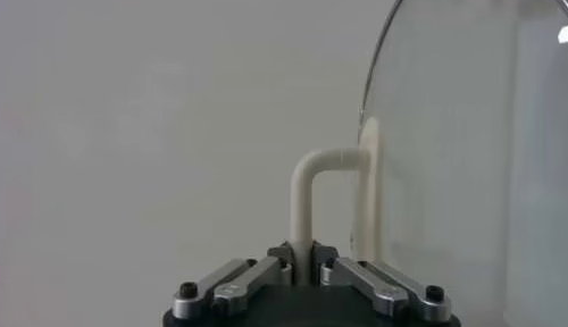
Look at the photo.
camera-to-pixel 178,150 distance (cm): 64.4
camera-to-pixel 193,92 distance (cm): 63.6
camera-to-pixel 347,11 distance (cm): 61.1
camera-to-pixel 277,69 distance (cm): 62.4
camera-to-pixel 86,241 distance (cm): 66.6
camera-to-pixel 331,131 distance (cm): 62.6
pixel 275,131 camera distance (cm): 63.2
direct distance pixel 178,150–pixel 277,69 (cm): 21.8
